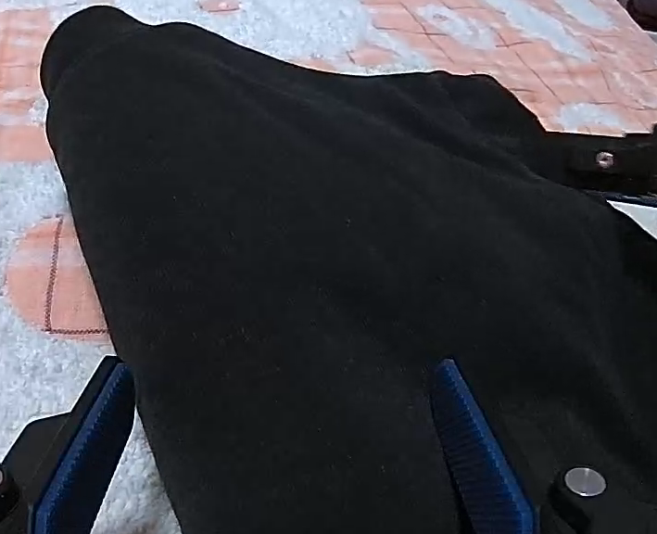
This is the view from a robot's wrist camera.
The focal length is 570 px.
If I'm looking through this camera, how far away is the spot at pixel (625, 464)?

about 168 mm

distance from camera to the spot at pixel (175, 452)?

about 134 mm

Let me know the depth of the spot at pixel (177, 207).

about 168 mm

Where along the depth axis is the spot at pixel (44, 362), counting from the camera?

about 154 mm

Where along the depth axis is the spot at pixel (31, 302), counting from the camera?

about 165 mm

